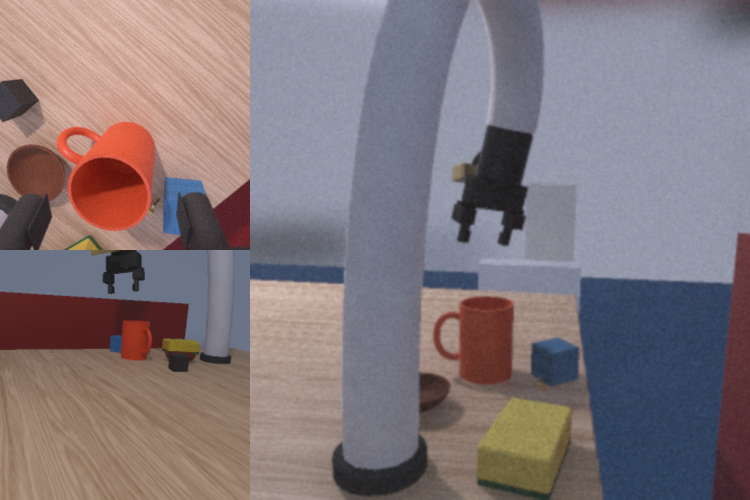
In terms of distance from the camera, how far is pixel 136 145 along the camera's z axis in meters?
0.213

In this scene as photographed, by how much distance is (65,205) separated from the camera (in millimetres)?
333

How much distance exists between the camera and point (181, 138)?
0.270 metres

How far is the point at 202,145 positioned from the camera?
26.8 cm

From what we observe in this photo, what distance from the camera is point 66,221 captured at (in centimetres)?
34.0

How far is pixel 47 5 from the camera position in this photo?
25.2cm

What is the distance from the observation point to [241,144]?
0.258 meters

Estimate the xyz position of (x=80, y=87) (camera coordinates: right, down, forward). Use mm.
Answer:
(-59, -51, 275)

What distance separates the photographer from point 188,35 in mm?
234

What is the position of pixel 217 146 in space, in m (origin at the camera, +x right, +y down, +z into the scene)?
(0.118, 0.027, 0.265)

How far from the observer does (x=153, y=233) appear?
1.045 ft

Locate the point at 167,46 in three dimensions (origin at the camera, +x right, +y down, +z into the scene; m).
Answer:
(0.051, -0.094, 0.241)

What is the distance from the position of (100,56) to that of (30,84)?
10.8 cm
